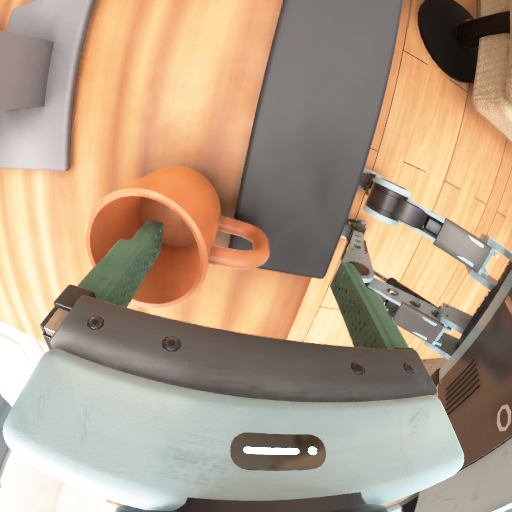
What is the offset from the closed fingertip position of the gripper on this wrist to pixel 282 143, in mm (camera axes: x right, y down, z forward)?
(21, -78, 11)

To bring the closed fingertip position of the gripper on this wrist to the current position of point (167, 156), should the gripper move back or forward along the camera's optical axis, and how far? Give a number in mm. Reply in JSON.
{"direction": "forward", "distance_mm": 25}

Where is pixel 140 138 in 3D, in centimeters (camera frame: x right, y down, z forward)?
(-9.0, -9.2, 16.9)

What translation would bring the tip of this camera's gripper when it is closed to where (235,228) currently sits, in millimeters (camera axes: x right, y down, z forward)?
(-12, -20, 29)

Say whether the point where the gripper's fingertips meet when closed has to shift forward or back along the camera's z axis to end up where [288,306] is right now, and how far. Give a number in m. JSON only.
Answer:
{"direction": "forward", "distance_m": 0.097}

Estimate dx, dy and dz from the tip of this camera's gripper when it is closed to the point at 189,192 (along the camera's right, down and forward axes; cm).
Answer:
(-3.5, -3.6, -1.5)

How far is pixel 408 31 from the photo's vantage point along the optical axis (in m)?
0.591

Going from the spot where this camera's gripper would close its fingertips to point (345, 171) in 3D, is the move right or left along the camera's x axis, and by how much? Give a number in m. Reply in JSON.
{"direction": "right", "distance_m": 0.069}

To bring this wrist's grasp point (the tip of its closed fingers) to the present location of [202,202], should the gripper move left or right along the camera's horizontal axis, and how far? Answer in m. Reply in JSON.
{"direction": "left", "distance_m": 0.029}

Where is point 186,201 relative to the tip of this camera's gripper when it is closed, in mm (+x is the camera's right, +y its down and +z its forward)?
(-34, -28, -27)

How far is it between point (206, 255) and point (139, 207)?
0.101m

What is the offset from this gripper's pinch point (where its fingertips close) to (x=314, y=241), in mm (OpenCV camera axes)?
(50, -12, 49)

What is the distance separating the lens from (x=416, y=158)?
0.864 m

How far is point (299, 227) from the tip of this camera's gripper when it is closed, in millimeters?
61

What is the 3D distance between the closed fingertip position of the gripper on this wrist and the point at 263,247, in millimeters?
9

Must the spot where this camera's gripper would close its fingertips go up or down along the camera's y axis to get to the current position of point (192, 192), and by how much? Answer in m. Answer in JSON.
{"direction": "up", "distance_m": 0.037}

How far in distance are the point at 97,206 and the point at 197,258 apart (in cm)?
8.0

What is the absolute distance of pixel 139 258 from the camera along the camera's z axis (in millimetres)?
108

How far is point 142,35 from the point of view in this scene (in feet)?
0.415

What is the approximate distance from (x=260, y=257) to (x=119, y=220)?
0.335 feet
